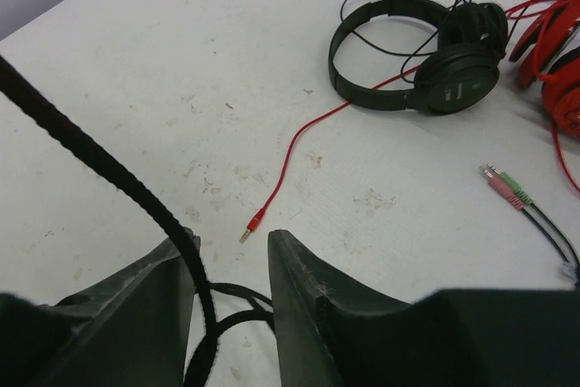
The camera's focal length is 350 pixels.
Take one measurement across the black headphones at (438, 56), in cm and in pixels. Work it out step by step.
True size: about 17.1 cm
Edges: (329, 51), (499, 60)
Apparent size = sqrt((499 - 329)^2 + (60 - 51)^2) = 170 px
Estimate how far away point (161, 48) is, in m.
0.48
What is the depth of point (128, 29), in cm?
51.0
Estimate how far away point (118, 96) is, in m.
0.44
